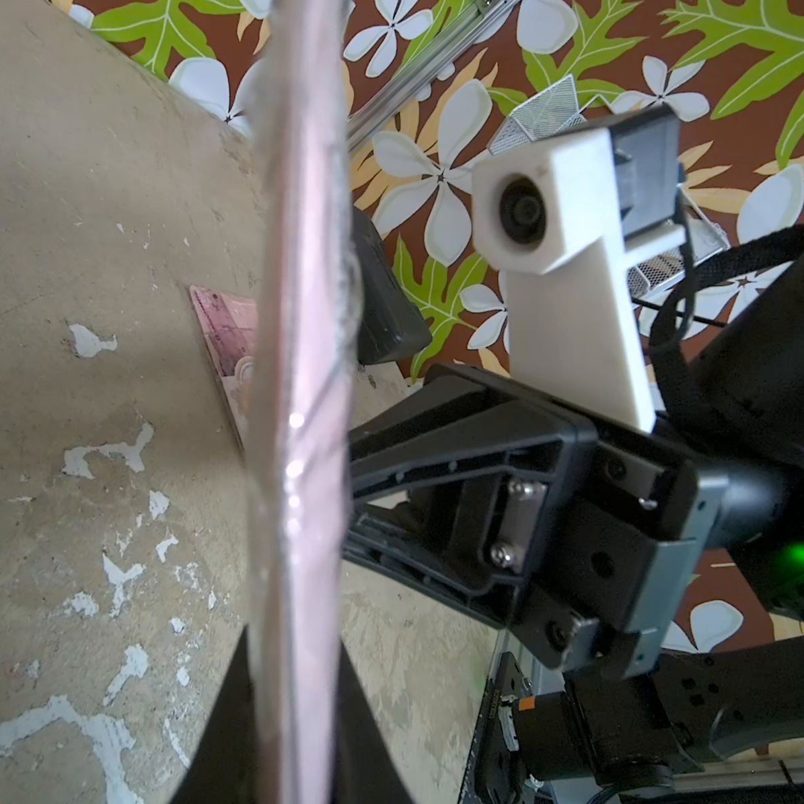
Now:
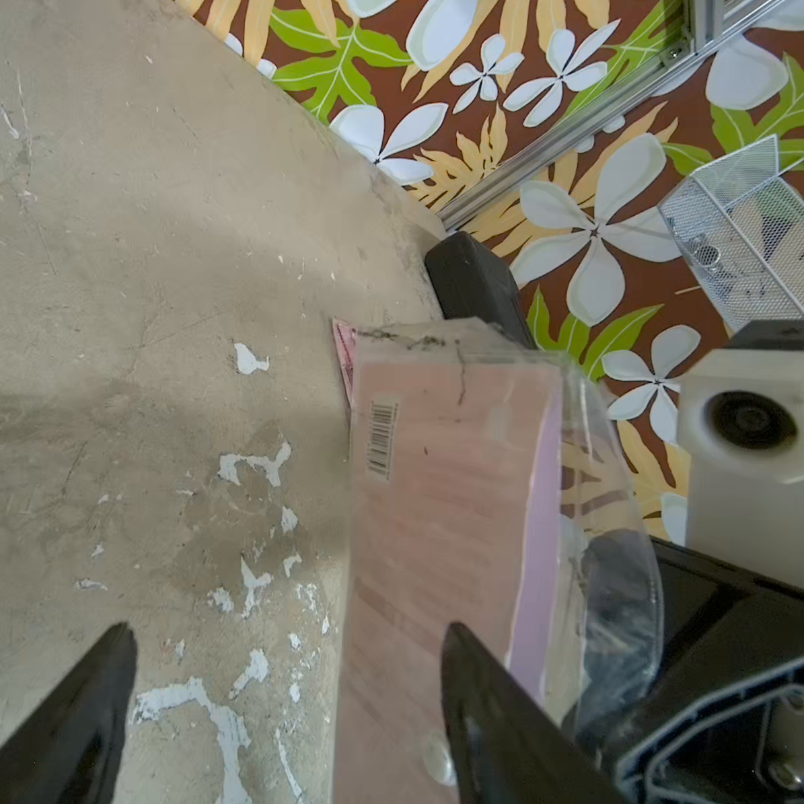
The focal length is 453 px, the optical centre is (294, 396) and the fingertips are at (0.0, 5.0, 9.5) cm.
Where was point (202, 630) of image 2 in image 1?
[60, 642]
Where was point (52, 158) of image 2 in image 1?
out of view
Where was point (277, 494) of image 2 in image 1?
[141, 480]
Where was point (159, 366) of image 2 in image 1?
out of view
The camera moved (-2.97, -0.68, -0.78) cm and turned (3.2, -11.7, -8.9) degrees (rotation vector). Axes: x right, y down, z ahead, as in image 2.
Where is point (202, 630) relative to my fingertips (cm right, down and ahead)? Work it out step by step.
Same point in image 1: (60, 642)
Lens distortion: small
Without the rotation = (60, 642) rotated by (-3.2, 11.7, 8.9) degrees = (128, 622)
Disparity in x = 128 − 202 = -74 px
Pixels from centre = 128 − 294 = -166 px
Depth = (focal length × move right − pixels from centre × move ahead) / disparity = (453 × (-2.97) − (-166) × (-0.78)) / (-74) = (-1345.41 − 129.48) / (-74) = -1474.89 / (-74) = 19.9 cm
Right of the camera ≈ -4.1 cm
Down from the camera ≈ 9.7 cm
From the fingertips = (right, down, depth) − fingertips = (-4.1, 9.7, 19.9) − (0.0, 5.0, 9.5) = (-4.1, 4.7, 10.4) cm
If I closed now, would that point be between the fingertips? no
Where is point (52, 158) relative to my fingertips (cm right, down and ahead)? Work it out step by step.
Same point in image 1: out of view, so can't triangulate
Depth by eye ≈ 24.0 cm
Right of the camera ≈ -12.8 cm
Down from the camera ≈ -11.8 cm
From the fingertips = (right, down, depth) − fingertips = (-12.8, -11.8, 24.0) − (0.0, 5.0, 9.5) = (-12.8, -16.8, 14.5) cm
If I closed now, would that point be between the fingertips? no
